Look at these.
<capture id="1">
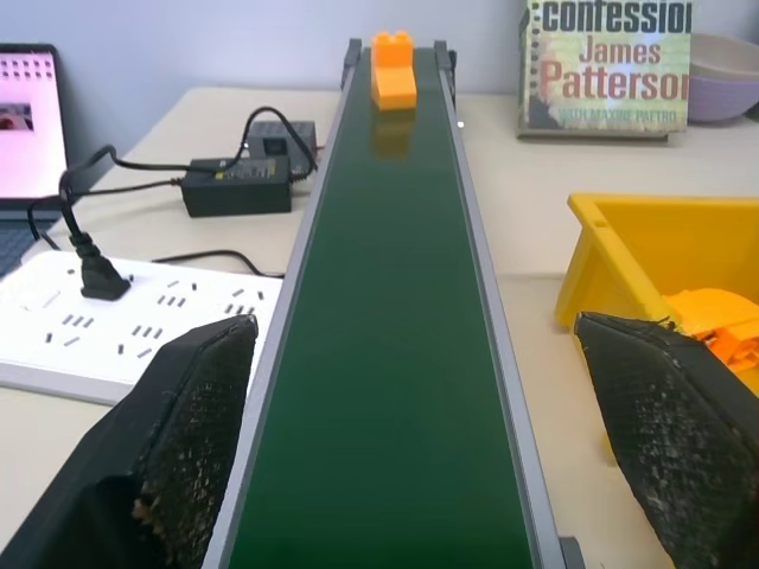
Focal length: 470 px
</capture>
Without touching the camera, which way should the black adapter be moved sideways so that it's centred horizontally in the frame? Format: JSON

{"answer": "right"}

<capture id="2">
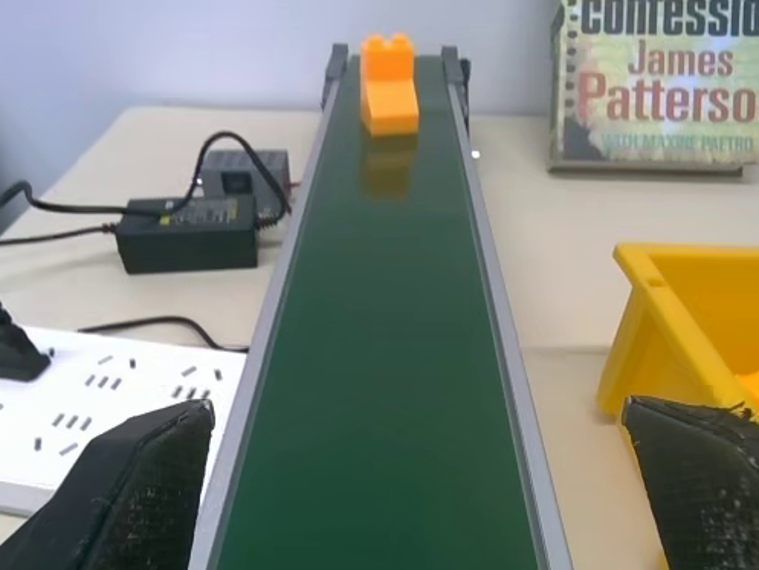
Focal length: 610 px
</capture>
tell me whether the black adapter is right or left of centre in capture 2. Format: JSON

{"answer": "left"}

